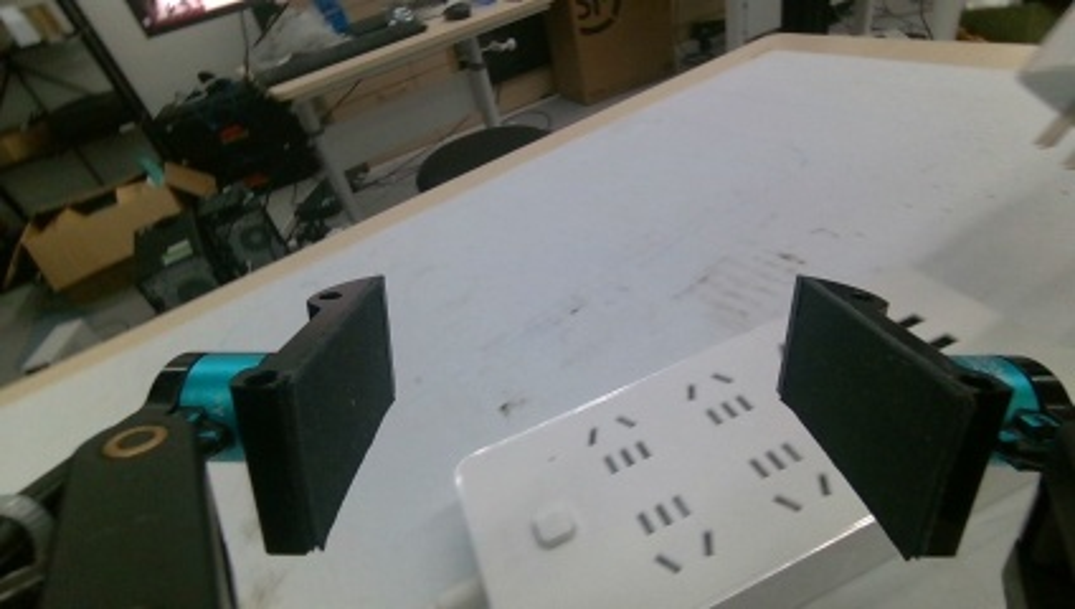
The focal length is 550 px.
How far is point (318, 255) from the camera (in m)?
0.45
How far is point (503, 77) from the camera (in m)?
2.65
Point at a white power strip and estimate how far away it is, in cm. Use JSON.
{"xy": [670, 501], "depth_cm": 17.9}
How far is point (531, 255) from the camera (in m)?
0.37
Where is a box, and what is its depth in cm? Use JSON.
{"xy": [609, 36], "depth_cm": 249.0}
